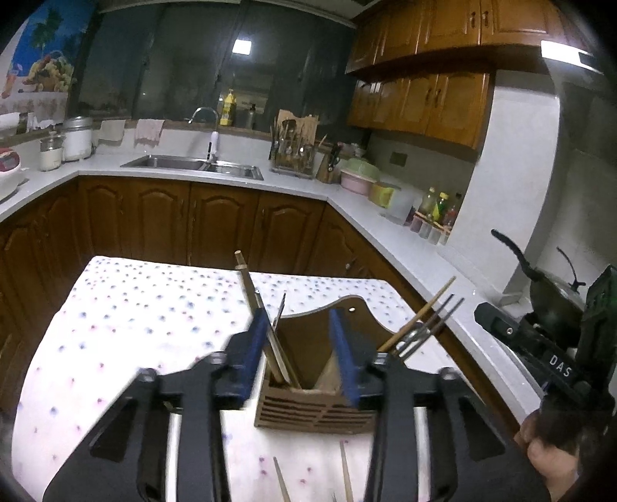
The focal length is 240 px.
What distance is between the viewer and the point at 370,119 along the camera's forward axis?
133.3 cm

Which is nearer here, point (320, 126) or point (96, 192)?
point (96, 192)

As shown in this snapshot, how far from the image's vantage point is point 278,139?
1.37 meters

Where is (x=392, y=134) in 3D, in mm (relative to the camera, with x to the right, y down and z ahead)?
(603, -756, 1285)

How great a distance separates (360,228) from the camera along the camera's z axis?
0.91 metres

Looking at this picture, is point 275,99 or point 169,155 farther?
point 275,99

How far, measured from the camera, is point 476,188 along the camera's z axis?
693 millimetres

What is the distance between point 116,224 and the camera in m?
1.02

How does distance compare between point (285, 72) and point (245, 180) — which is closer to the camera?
point (245, 180)

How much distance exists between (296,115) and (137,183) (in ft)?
4.05

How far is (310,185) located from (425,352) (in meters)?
1.19

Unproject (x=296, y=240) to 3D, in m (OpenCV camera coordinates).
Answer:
(-0.002, -0.075, 1.336)

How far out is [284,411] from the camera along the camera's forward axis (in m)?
0.21

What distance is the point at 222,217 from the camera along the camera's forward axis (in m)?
1.17

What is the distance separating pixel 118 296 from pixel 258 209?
0.92 m

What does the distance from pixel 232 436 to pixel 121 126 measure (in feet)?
6.10

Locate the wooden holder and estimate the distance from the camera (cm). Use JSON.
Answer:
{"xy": [314, 406], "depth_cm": 20.4}

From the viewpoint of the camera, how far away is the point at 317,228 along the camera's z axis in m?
1.33
